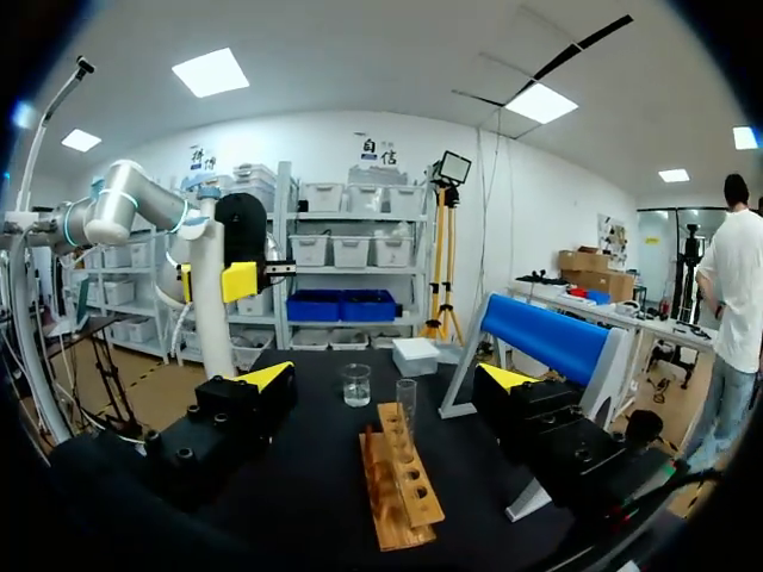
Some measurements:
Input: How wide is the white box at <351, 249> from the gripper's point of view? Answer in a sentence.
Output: In reality, the white box at <351, 249> is 0.245 m wide.
